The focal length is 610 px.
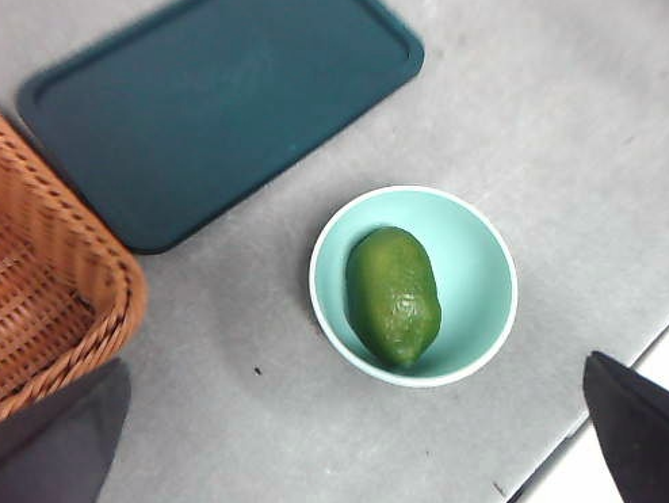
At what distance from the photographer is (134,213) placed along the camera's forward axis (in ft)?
1.347

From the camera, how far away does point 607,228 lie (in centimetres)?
43.1

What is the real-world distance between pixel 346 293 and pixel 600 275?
179mm

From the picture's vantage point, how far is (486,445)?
14.73 inches

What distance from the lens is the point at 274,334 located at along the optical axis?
392mm

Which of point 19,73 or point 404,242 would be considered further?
point 19,73

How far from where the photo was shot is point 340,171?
17.20 inches

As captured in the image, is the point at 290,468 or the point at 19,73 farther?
the point at 19,73

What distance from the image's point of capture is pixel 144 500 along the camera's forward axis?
353mm

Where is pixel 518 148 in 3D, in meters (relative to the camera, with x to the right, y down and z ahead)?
(0.137, -0.077, 0.451)

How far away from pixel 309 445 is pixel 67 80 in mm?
306

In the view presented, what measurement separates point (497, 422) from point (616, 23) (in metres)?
0.346

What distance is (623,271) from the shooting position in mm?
419

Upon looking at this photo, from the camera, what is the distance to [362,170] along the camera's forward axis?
1.438 feet

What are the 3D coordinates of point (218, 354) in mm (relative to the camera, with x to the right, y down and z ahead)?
(-71, 63, 385)

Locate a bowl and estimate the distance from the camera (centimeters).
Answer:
[474, 252], 37.8 centimeters

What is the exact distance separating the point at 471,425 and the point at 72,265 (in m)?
0.256
